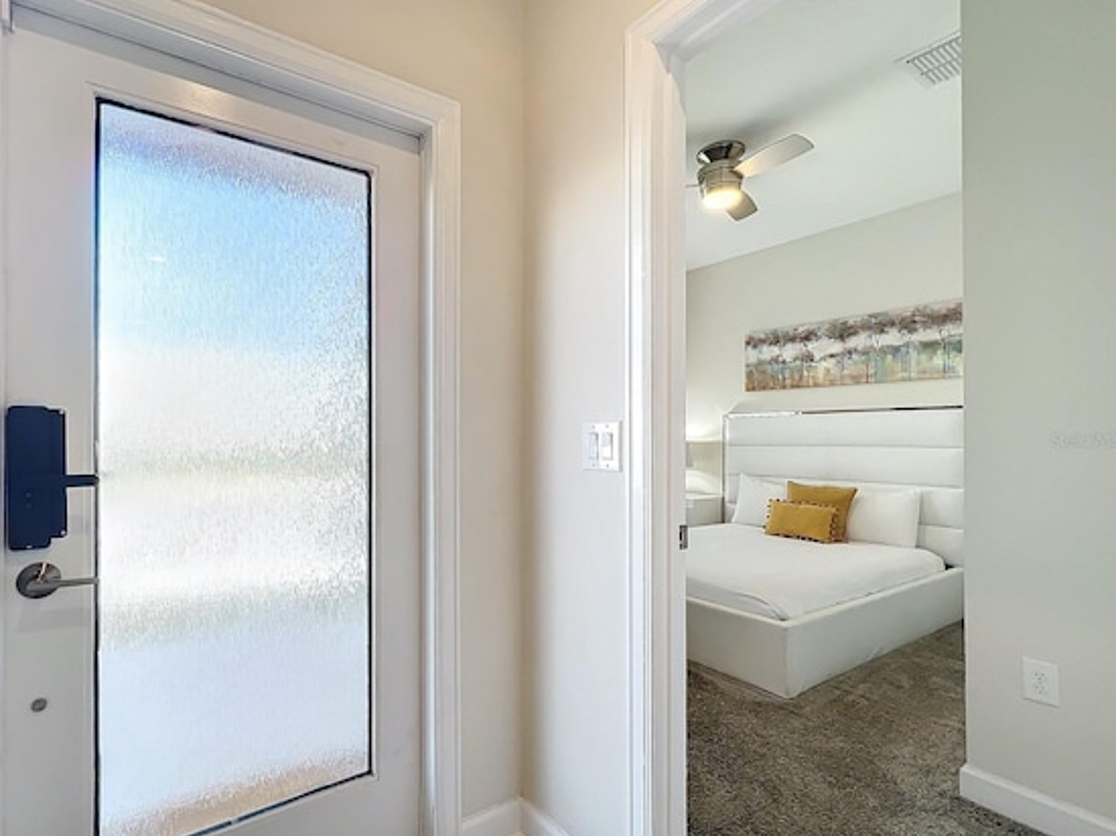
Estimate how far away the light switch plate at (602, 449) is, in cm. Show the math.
Edge pixels: (603, 422), (603, 471)
Real size ≈ 12.1 cm
Size in pixels = 471 − 422 = 49 px
Focal length ≈ 560 px
Depth = focal length × real size ÷ size in pixels = 560 × 12.1 ÷ 49 = 138.3 cm
